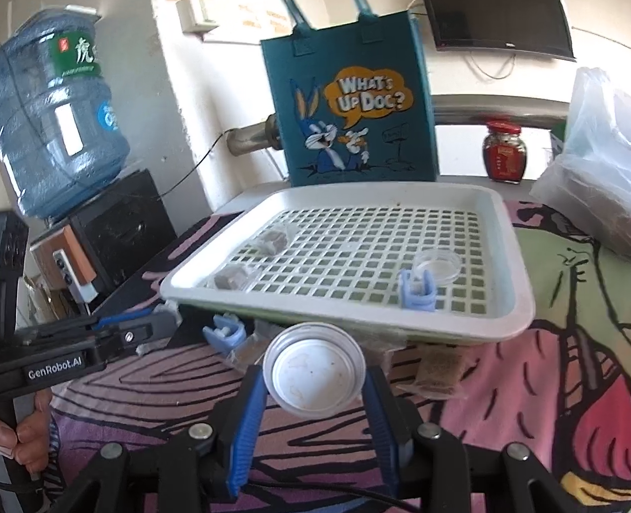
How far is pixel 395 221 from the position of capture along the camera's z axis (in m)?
0.339

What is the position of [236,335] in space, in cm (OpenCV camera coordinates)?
(-5.8, 5.7, 21.3)

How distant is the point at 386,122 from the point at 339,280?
0.309 m

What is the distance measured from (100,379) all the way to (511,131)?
2.090 ft

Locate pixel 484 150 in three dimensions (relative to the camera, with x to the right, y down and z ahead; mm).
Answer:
(281, -185, 436)

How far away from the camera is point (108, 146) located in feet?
1.418

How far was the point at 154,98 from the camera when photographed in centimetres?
49.1

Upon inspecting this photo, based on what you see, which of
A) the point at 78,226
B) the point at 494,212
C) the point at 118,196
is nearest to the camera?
the point at 494,212

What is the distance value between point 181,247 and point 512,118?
0.601 metres

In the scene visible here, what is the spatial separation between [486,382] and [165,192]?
65.2cm

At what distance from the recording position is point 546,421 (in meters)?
0.115

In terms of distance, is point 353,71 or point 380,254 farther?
point 353,71

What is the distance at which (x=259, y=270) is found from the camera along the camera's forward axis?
29.1cm

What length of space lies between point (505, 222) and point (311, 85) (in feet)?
1.217

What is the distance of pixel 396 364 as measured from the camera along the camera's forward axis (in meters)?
0.183

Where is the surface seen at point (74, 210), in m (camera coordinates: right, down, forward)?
(-0.403, -0.092, 0.396)

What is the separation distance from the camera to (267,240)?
0.319 meters

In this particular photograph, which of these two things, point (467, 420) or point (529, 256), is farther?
point (529, 256)

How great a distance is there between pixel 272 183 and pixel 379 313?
52.7 centimetres

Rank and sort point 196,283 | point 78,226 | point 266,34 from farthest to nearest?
1. point 266,34
2. point 78,226
3. point 196,283

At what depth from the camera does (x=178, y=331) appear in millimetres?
263

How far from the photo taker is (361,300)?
0.229 meters

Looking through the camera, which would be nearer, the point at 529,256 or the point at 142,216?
the point at 529,256
